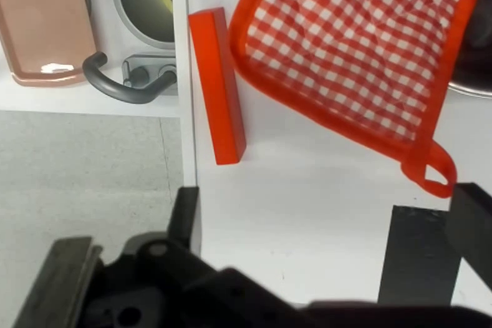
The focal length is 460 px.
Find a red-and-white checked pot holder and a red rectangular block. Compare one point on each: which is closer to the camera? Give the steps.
Red-and-white checked pot holder: pixel (356, 28), depth ≈ 20.7 cm
Red rectangular block: pixel (219, 88), depth ≈ 26.3 cm
Compare the depths: 20.7 < 26.3
Closer to the camera: red-and-white checked pot holder
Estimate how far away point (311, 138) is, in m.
0.296
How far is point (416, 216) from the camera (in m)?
0.299
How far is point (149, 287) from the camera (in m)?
0.110
